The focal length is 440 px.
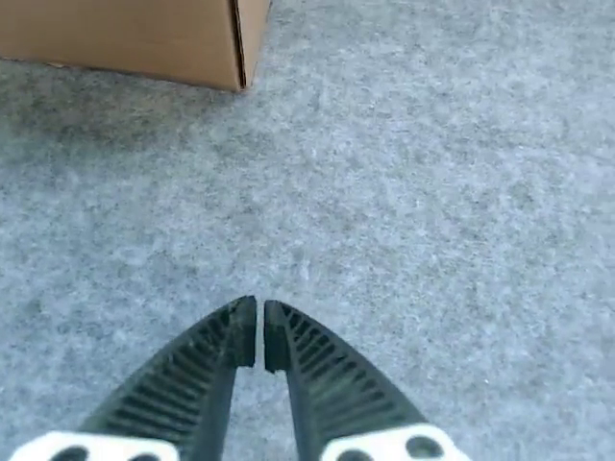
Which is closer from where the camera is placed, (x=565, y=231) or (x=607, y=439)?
(x=607, y=439)

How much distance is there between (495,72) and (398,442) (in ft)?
0.59

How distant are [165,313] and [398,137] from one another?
11.8 centimetres

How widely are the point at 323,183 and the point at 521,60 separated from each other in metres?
0.11

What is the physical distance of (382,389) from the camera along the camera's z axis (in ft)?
0.30

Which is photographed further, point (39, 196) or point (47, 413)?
point (39, 196)

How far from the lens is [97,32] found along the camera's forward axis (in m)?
0.16

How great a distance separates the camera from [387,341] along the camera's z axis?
15.9 cm

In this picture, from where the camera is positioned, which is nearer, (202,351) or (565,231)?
(202,351)

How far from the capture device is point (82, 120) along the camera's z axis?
181mm

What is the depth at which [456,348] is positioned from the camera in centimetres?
16.0

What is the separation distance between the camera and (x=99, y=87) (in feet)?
0.61

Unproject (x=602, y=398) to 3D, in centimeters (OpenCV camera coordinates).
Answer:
(10.9, 6.3, 15.7)

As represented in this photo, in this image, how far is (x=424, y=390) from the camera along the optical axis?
15.5 cm

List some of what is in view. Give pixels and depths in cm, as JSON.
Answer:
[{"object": "box", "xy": [145, 39], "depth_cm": 16.3}]

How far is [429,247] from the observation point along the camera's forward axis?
171mm

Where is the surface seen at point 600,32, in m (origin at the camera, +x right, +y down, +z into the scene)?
(0.144, -0.094, 0.210)
